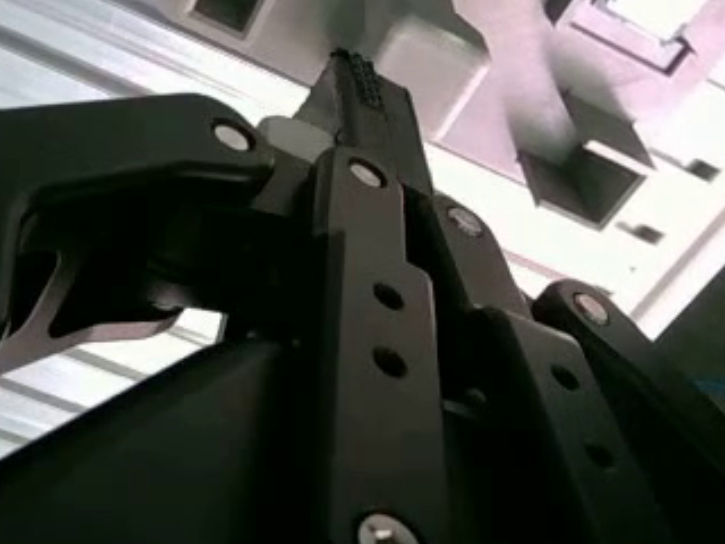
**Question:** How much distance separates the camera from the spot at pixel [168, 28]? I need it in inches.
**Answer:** Approximately 14.3 in

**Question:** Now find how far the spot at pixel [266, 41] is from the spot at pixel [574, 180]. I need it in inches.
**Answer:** Approximately 5.8 in

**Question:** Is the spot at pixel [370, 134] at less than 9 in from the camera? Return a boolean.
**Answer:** True

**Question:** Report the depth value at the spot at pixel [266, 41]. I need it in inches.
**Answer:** Approximately 14.3 in

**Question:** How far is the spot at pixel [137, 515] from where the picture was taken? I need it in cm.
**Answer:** Approximately 6.9 cm

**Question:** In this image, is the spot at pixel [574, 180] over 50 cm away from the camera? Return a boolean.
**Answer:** False

